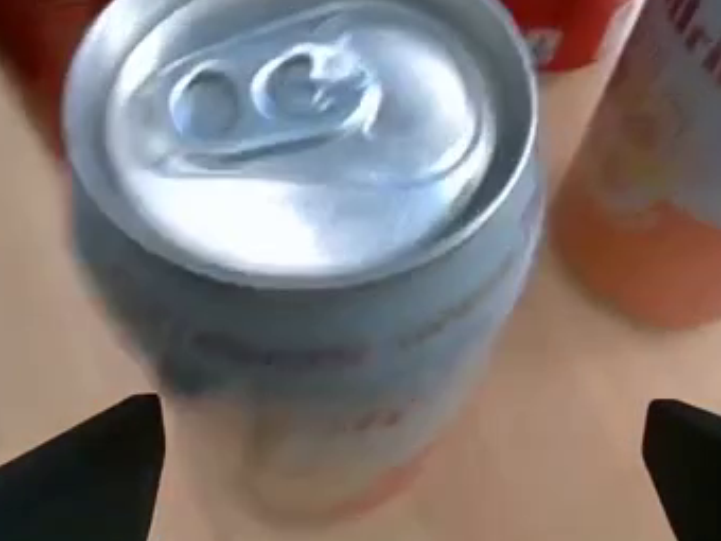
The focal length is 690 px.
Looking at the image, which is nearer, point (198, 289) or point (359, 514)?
point (198, 289)

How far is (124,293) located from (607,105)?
0.421 feet

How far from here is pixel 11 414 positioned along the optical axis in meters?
0.333

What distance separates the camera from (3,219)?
15.20 inches

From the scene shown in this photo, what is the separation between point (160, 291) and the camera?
79 mm

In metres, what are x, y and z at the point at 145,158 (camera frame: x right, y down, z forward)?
(-0.025, -0.013, 0.081)

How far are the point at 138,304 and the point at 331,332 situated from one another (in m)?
0.024

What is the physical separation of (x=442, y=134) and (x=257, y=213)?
24mm

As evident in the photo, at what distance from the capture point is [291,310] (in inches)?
3.03

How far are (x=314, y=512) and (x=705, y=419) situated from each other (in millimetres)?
107

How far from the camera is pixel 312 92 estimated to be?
0.086 meters

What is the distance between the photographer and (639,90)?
14.9 centimetres

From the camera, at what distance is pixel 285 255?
7.6cm

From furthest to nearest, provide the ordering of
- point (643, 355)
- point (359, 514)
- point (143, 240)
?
point (643, 355), point (359, 514), point (143, 240)

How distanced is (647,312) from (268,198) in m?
0.146

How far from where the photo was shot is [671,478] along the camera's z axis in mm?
99

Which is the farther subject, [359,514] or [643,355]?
[643,355]

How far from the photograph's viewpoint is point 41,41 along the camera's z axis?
14.7 centimetres

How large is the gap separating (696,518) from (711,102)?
7.8cm

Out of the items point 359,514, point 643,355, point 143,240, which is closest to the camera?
point 143,240

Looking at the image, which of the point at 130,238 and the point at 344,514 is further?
the point at 344,514

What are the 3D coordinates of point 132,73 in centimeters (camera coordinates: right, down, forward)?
(-2.8, -2.4, 8.6)

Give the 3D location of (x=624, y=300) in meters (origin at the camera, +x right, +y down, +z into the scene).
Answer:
(0.074, 0.008, 0.193)
